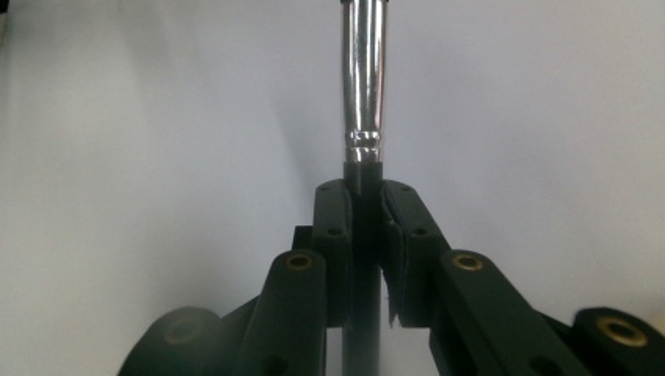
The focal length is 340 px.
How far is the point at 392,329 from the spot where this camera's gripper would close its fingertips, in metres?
0.068

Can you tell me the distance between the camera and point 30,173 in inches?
7.79

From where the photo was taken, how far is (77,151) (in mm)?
204

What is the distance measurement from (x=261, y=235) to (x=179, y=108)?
10.4 cm

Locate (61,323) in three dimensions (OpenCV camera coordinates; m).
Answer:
(-0.127, 0.064, 0.159)

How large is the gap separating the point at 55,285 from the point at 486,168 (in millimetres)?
229

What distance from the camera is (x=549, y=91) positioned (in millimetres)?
205

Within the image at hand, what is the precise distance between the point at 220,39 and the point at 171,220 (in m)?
0.138

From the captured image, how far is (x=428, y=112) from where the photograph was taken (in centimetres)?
20.3

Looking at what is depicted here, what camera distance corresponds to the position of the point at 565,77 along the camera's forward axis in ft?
0.687

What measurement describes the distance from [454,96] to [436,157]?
47 mm

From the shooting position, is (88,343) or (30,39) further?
(30,39)

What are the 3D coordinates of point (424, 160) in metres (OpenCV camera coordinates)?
(0.051, -0.015, 0.189)

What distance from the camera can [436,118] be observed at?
0.201 metres

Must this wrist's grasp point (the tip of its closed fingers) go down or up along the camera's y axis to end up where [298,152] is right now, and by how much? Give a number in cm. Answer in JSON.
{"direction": "up", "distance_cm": 2.9}

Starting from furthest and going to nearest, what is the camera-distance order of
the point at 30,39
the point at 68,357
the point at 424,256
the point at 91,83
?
the point at 30,39, the point at 91,83, the point at 68,357, the point at 424,256

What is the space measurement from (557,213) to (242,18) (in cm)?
24.2

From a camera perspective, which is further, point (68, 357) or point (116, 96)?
point (116, 96)

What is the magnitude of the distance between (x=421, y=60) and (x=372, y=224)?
0.168 metres

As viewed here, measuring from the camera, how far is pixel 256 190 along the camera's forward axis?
186 mm

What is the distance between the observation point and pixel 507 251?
163 millimetres

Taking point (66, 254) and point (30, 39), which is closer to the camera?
point (66, 254)

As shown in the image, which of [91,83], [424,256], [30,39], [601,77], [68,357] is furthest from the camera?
[30,39]

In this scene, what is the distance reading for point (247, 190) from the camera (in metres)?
0.186

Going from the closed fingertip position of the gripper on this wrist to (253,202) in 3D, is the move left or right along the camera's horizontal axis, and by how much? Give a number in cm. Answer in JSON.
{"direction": "left", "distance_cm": 5.1}

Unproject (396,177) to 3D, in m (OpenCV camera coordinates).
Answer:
(0.035, -0.006, 0.185)

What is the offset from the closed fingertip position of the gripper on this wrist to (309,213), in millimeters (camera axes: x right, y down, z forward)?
(-20, 5, 65)
